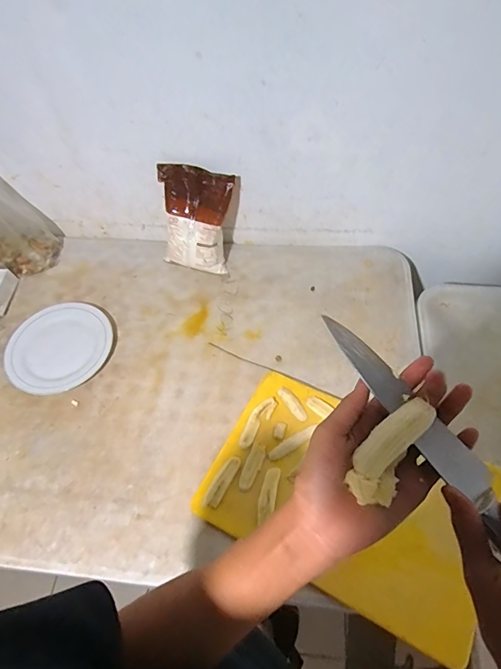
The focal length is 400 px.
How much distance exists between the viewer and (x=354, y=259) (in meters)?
0.922

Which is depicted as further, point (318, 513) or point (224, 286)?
point (224, 286)

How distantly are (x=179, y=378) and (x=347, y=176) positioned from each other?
555 mm

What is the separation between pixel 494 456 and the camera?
28.55 inches

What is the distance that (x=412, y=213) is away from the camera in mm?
929

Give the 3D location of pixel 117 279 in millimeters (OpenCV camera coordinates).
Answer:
(-321, -132, 971)

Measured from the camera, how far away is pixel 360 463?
309 mm

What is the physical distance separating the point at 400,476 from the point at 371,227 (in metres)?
0.756

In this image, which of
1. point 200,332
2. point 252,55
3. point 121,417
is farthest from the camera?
point 200,332

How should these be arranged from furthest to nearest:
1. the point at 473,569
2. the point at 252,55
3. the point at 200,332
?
the point at 200,332 > the point at 252,55 > the point at 473,569

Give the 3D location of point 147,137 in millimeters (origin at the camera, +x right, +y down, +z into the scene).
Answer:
(-210, -402, 821)

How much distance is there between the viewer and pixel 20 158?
0.895m

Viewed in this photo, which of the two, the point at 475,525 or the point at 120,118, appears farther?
the point at 120,118

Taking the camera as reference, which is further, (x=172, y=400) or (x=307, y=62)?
(x=172, y=400)

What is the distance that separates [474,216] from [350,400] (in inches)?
31.28

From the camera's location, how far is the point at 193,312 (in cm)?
93.0

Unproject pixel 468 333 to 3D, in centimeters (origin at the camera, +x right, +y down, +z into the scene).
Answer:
(46.8, -0.2, 86.2)

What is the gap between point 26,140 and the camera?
2.821ft

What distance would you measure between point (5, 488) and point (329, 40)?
95.1 cm

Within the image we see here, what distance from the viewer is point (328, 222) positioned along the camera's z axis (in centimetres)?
94.6

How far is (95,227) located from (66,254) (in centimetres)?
10.3

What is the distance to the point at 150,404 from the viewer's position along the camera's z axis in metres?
0.811

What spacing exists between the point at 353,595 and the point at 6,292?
0.938 metres
